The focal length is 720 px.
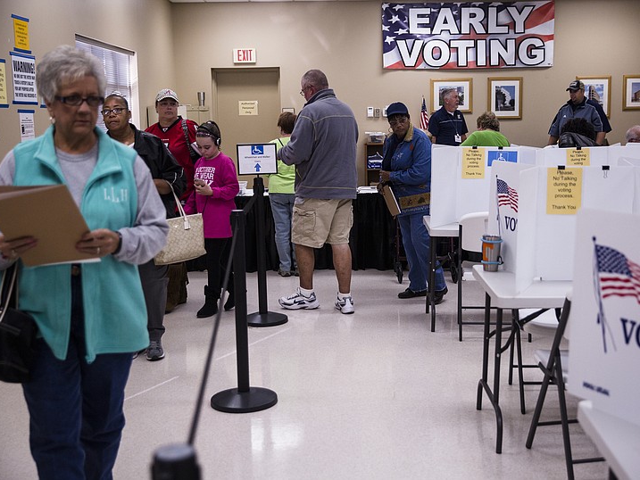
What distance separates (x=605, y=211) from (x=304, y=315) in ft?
12.7

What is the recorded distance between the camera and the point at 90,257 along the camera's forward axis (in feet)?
6.36

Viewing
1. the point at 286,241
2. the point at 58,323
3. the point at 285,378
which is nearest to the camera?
the point at 58,323

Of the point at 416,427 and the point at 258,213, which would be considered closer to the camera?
the point at 416,427

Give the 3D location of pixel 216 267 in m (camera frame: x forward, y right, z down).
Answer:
(5.39, -0.77, 0.20)

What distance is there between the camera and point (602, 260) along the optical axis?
5.48 ft

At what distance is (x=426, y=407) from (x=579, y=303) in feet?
6.43

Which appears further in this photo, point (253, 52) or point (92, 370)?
point (253, 52)

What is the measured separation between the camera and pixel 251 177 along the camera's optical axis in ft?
33.4

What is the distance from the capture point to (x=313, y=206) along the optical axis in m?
5.29

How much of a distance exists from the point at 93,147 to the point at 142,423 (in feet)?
5.81

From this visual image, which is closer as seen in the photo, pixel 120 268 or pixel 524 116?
pixel 120 268

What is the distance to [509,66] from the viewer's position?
32.8 ft

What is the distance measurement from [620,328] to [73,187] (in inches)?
57.8

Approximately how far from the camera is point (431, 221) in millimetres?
5010

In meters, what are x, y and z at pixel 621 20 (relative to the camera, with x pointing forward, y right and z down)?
(9.96, 4.21, -3.07)

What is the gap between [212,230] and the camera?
525cm

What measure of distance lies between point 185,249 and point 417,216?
86.7 inches

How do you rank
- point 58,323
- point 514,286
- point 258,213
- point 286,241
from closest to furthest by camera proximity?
point 58,323 < point 514,286 < point 258,213 < point 286,241

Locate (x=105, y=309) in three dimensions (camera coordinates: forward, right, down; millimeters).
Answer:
(2044, -605, 196)

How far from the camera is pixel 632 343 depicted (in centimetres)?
162

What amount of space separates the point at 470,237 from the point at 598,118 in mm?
4463

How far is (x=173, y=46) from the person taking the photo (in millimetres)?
10030
